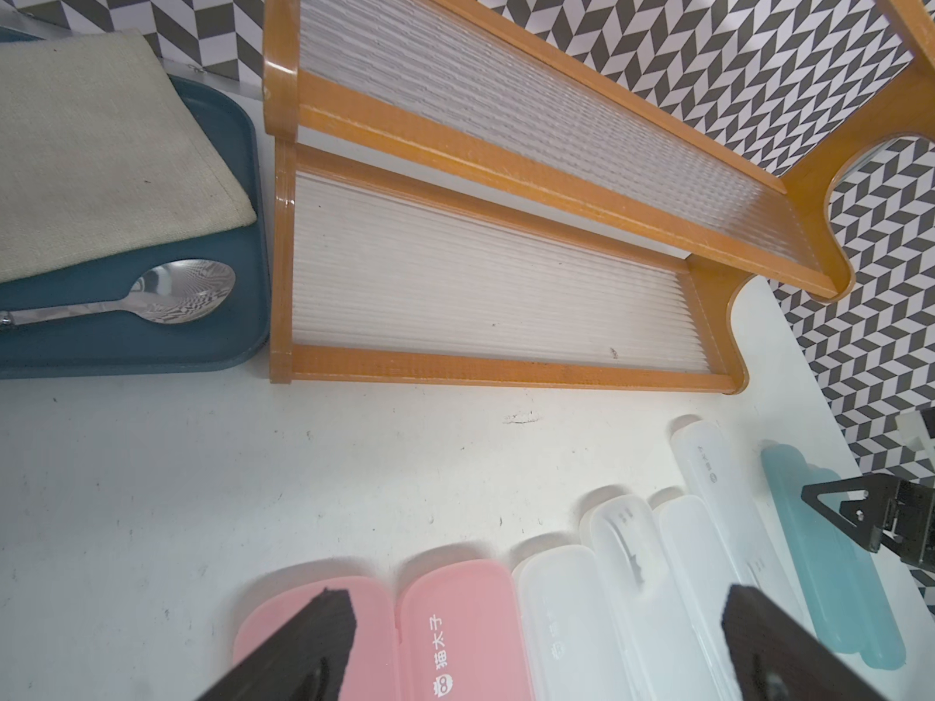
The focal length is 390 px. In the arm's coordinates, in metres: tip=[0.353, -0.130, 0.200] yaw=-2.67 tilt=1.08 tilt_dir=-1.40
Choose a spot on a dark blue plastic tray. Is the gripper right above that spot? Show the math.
Dark blue plastic tray: at (106, 358)
Where the gripper would land: (373, 611)
Offset right in the picture ≈ -0.161 m
Offset up in the picture ≈ 0.113 m
Picture right, in the arm's axes = (cos(yaw), sin(yaw)) = (cos(-2.67), sin(-2.67)) = (-0.891, -0.454)
Picture up, in the arm's axes = (-sin(yaw), cos(yaw)) = (0.454, -0.891)
Move = offset right × picture right + offset up × picture up = -0.161 × (-0.891, -0.454) + 0.113 × (0.454, -0.891) = (0.195, -0.028) m
Target = tip + move = (0.353, -0.130) + (0.195, -0.028) = (0.548, -0.158) m
Distance to move = √(0.195² + (-0.028)²) = 0.197 m
Lined up (within 0.02 m)? 0.197 ≥ 0.02, so no
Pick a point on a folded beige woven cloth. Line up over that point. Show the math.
Folded beige woven cloth: at (63, 158)
Where the gripper would land: (373, 611)
Offset right in the picture ≈ -0.217 m
Offset up in the picture ≈ 0.215 m
Picture right, in the arm's axes = (cos(yaw), sin(yaw)) = (cos(-2.67), sin(-2.67)) = (-0.891, -0.454)
Picture up, in the arm's axes = (-sin(yaw), cos(yaw)) = (0.454, -0.891)
Move = offset right × picture right + offset up × picture up = -0.217 × (-0.891, -0.454) + 0.215 × (0.454, -0.891) = (0.291, -0.093) m
Target = tip + move = (0.353, -0.130) + (0.291, -0.093) = (0.644, -0.223) m
Distance to move = √(0.291² + (-0.093)²) = 0.305 m
Already lined up (within 0.02 m)? 0.305 ≥ 0.02, so no
